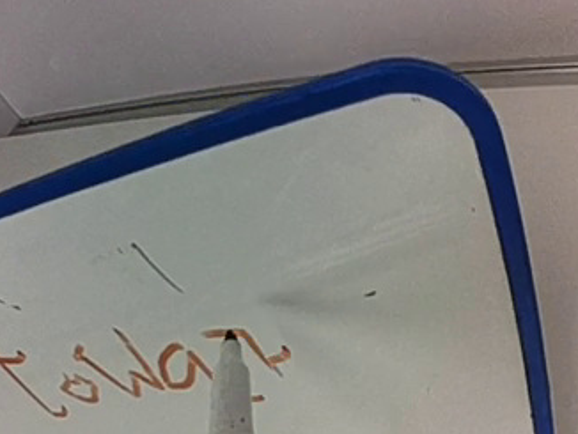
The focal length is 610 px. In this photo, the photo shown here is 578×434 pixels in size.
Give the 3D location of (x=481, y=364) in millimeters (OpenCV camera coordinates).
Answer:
(51, 39, 154)

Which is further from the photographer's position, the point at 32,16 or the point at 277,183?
the point at 32,16

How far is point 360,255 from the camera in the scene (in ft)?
0.459

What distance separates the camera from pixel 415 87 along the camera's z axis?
114 millimetres

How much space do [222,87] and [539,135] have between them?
0.358 meters

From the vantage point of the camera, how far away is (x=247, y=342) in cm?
16.4

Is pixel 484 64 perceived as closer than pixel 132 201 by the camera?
No

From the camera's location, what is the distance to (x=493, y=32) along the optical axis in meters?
0.468

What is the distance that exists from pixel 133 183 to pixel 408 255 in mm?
65

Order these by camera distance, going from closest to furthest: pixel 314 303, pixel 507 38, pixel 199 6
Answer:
1. pixel 314 303
2. pixel 507 38
3. pixel 199 6

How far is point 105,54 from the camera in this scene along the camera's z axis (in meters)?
0.669

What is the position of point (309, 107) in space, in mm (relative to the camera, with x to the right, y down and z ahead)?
(4, -22, 119)

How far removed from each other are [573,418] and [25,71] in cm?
75.6

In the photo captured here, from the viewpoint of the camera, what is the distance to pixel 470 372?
0.156m

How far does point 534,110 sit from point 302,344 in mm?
318

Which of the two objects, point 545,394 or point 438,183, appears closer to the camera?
point 438,183

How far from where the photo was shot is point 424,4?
0.473 meters

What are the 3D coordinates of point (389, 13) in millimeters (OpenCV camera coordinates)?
(86, -171, 494)

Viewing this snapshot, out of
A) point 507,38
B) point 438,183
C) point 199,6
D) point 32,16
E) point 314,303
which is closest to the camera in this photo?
point 438,183

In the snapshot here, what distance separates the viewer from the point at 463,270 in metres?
0.138

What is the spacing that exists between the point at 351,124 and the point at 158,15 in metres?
0.528

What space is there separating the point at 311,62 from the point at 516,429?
45.6 centimetres

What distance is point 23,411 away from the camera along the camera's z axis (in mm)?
209
